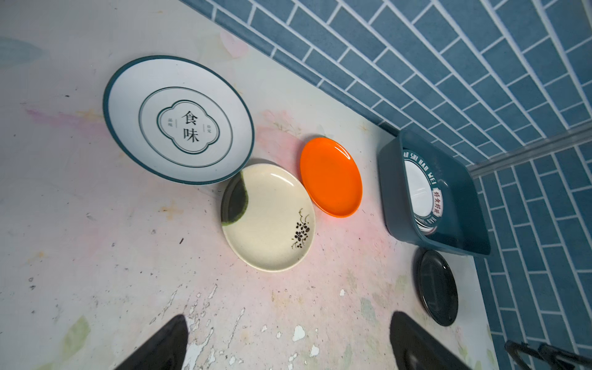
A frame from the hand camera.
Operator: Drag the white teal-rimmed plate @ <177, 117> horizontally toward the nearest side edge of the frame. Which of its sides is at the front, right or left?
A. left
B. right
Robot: A
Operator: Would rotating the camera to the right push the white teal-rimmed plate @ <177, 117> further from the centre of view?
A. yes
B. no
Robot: A
